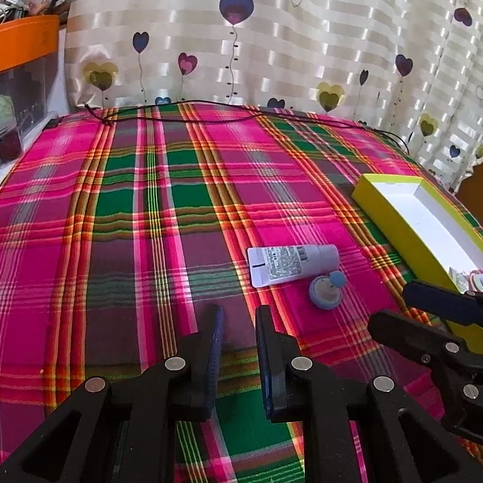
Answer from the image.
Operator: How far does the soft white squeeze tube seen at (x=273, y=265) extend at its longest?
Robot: roughly 6.9 cm
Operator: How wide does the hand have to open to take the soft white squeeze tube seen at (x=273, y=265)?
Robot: roughly 2.7 cm
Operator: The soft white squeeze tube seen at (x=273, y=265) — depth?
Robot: roughly 19.8 cm
